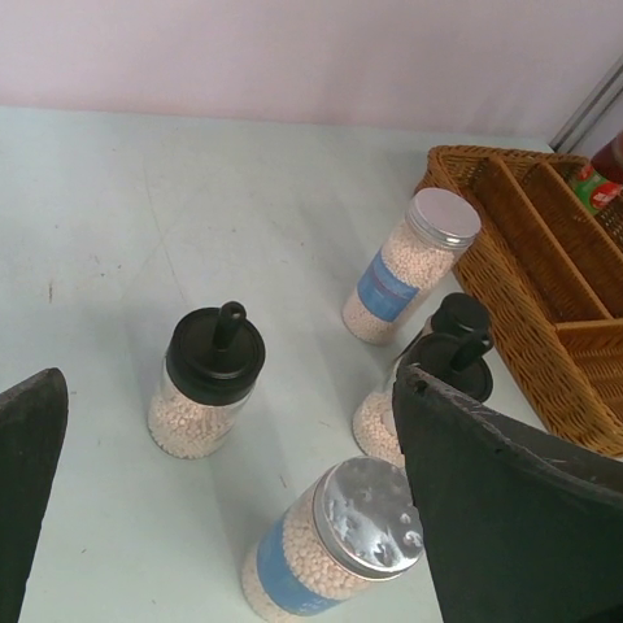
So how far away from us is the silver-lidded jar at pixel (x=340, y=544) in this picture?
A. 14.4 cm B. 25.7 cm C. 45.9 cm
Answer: B. 25.7 cm
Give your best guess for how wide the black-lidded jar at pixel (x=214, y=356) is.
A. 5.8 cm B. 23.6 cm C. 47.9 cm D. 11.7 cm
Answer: A. 5.8 cm
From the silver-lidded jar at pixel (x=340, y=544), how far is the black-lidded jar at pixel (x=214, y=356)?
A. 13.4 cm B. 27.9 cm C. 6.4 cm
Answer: A. 13.4 cm
